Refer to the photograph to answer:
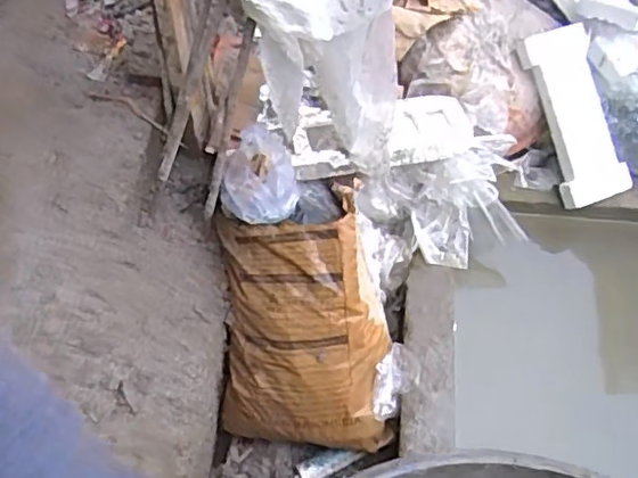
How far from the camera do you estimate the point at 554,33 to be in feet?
4.88

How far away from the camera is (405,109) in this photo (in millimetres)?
1411

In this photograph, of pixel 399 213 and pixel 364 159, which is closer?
pixel 364 159

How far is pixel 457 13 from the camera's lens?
1.47 meters

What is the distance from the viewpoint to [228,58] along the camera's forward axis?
1.50 metres

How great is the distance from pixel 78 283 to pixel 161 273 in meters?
0.17

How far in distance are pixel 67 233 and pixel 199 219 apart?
0.31 metres

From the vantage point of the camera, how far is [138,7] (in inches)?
61.95

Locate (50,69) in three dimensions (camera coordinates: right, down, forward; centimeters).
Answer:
(-59.3, -37.4, 145.6)

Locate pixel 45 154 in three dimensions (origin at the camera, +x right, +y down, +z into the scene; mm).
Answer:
(-488, -151, 1172)

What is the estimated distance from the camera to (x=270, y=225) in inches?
47.23

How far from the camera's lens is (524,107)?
58.95 inches

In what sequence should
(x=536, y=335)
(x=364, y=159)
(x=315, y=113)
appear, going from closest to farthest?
(x=364, y=159) → (x=315, y=113) → (x=536, y=335)

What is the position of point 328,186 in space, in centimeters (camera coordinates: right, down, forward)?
(2.0, -10.9, 135.5)

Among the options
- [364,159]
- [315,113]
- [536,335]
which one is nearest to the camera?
[364,159]

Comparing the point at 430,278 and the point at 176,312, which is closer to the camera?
the point at 176,312

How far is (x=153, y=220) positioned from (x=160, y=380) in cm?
32.3

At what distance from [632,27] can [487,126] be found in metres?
0.37

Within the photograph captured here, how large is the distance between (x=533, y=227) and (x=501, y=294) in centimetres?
18.6

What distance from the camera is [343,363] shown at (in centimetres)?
120.6

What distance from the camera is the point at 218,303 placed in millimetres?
1288

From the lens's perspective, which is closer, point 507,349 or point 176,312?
point 176,312

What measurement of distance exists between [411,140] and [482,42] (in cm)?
33.2
